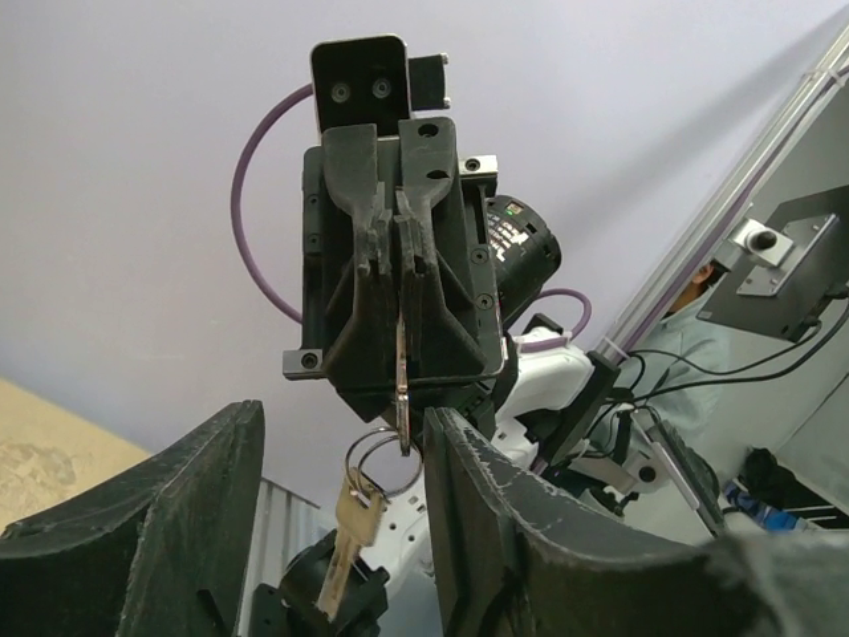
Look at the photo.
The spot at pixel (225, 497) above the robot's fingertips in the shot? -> no
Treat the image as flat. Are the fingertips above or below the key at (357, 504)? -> above
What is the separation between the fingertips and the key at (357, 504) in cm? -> about 15.7 centimetres
